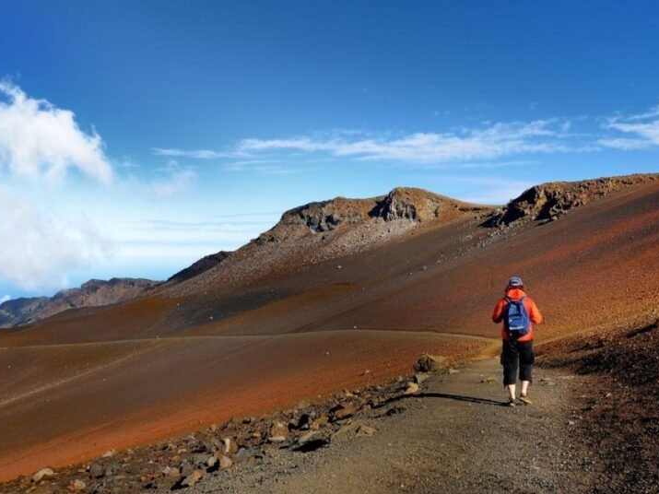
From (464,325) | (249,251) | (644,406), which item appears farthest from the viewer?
(249,251)

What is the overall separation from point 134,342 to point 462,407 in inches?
1310

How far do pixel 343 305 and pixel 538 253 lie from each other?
1157 cm

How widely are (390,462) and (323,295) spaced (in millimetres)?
35915

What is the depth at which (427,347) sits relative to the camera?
1824 centimetres

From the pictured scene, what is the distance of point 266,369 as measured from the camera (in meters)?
20.7

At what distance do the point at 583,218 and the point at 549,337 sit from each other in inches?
837

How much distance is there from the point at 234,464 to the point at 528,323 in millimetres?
4682

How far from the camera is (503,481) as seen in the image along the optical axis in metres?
5.09

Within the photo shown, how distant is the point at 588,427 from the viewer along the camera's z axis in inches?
255

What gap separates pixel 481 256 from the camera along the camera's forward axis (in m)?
34.6

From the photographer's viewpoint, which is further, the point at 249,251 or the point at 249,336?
the point at 249,251

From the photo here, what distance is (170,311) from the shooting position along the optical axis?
5353 centimetres

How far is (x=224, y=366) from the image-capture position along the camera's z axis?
925 inches

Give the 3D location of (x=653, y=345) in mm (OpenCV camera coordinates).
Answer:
(5783, 1752, 9851)

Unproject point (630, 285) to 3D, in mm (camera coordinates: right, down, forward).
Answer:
(10320, 1314, 18927)

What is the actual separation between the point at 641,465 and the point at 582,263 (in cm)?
2151

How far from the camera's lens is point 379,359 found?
17696 millimetres

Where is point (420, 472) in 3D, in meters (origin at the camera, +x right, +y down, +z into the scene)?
(0.93, 2.31, 5.66)

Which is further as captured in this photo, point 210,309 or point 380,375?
point 210,309

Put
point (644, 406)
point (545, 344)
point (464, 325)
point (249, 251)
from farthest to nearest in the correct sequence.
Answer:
point (249, 251), point (464, 325), point (545, 344), point (644, 406)

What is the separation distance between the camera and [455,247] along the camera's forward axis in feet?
144

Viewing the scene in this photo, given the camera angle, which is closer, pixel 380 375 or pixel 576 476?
pixel 576 476
